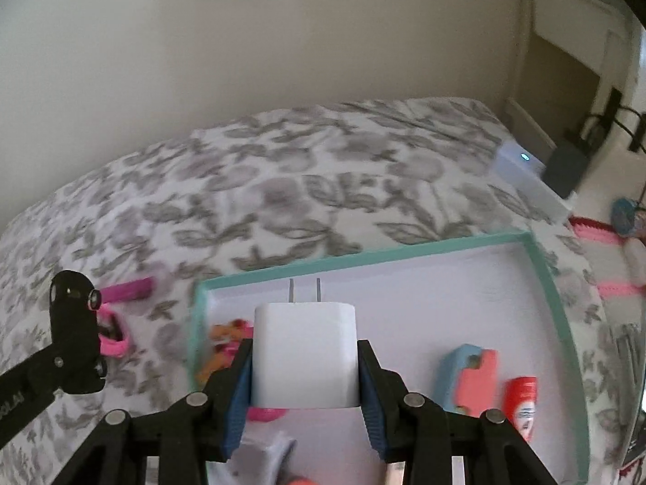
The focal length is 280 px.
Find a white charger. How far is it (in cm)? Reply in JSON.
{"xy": [305, 343], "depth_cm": 10.1}
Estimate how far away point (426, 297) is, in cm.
21.1
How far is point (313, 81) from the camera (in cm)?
38.4
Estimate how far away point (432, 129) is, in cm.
31.7
